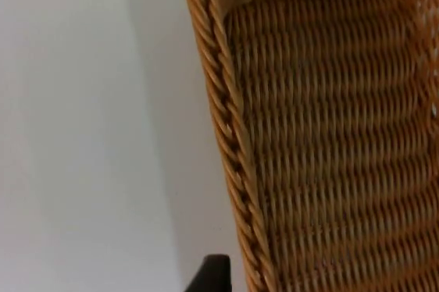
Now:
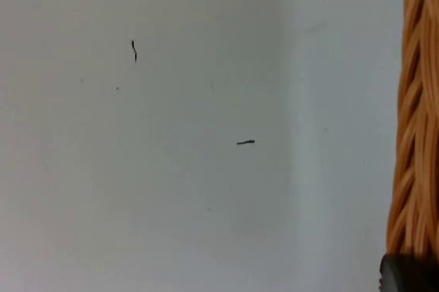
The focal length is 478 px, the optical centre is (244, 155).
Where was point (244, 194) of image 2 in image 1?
out of view
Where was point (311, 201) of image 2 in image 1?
out of view
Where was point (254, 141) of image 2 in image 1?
out of view
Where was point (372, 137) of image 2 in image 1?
out of view
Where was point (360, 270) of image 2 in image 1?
out of view
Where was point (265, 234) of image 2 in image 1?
out of view
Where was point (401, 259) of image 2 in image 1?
on the gripper
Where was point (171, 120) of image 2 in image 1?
out of view
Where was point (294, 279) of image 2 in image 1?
out of view
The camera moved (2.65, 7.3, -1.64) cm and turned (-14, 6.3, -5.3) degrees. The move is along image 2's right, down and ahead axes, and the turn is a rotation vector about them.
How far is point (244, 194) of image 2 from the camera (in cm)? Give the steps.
Match in image 1: out of view, so can't triangulate
Estimated depth: about 36.1 cm
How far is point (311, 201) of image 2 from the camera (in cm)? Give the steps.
Match in image 1: out of view, so can't triangulate
Estimated depth: about 38.2 cm
